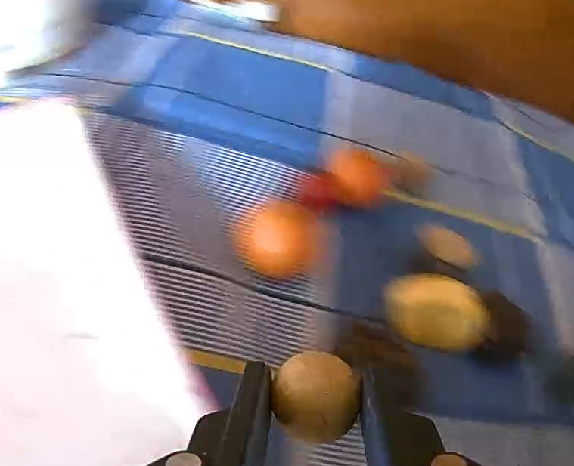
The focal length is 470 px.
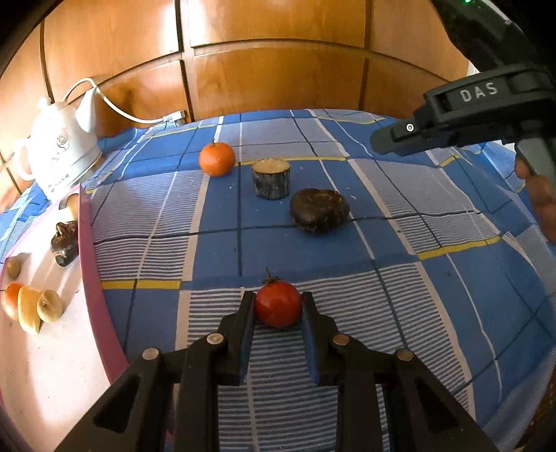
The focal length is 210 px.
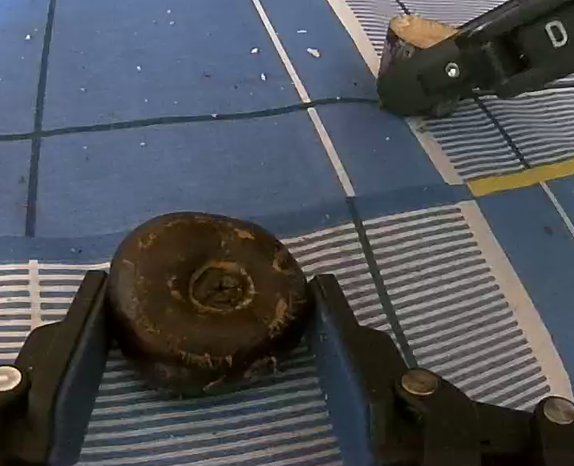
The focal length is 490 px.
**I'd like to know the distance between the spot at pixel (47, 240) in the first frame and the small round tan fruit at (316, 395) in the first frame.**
around 18.5 centimetres

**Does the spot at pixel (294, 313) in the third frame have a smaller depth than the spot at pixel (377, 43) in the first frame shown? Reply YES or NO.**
YES

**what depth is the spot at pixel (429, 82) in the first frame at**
around 44.9 centimetres

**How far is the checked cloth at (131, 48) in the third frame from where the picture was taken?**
around 17.9 centimetres

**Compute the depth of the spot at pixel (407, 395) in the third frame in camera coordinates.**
around 7.8 centimetres

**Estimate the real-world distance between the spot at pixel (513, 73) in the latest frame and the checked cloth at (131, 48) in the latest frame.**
around 14.4 centimetres

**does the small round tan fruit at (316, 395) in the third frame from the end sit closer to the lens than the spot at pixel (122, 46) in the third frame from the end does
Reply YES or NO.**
YES

